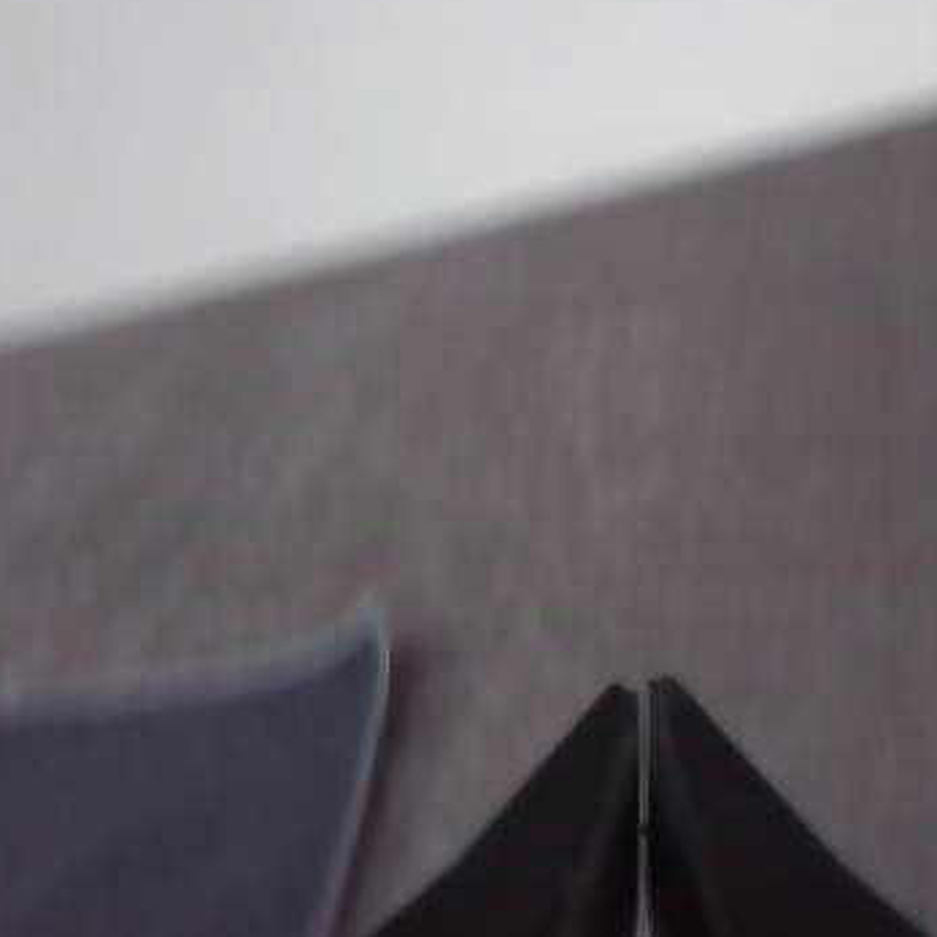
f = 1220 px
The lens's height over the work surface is 11.9 inches.
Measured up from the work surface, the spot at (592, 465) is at 0.0 inches.
